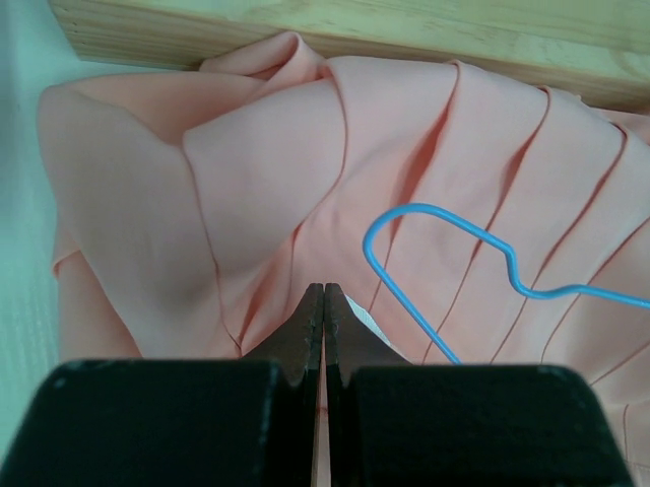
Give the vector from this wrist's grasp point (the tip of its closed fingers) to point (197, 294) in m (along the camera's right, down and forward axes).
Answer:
(-0.049, 0.001, 0.003)

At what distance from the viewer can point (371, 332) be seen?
0.322ft

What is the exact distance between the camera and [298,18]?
0.533 feet

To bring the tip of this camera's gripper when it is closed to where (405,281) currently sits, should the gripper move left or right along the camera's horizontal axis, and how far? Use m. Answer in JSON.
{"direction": "right", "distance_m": 0.038}

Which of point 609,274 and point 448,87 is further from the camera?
point 609,274

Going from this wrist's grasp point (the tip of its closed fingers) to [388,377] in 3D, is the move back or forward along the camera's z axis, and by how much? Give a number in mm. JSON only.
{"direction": "back", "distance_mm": 115}

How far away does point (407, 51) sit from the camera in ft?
0.605

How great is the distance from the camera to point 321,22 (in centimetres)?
16.6

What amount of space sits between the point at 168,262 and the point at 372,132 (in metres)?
0.089

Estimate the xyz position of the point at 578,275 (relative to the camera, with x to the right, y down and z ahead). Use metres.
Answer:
(0.138, 0.016, 0.217)

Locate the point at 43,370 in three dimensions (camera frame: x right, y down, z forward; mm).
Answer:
(-125, 54, 172)

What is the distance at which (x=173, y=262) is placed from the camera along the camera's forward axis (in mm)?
144

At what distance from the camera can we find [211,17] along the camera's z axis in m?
0.153

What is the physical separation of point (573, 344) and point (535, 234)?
0.258 ft

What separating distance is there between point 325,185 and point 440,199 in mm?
61

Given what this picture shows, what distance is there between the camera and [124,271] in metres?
0.146

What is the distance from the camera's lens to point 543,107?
183 mm

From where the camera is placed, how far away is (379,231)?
0.573 feet

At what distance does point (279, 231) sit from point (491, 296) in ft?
0.392

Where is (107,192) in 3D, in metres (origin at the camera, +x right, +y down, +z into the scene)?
(-0.077, -0.019, 0.137)

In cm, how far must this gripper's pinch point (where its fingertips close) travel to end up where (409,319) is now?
6.2

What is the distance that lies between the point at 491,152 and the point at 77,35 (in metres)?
0.183

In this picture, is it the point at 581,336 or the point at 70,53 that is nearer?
the point at 70,53

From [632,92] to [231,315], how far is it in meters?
0.277

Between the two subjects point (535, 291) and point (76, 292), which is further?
point (535, 291)
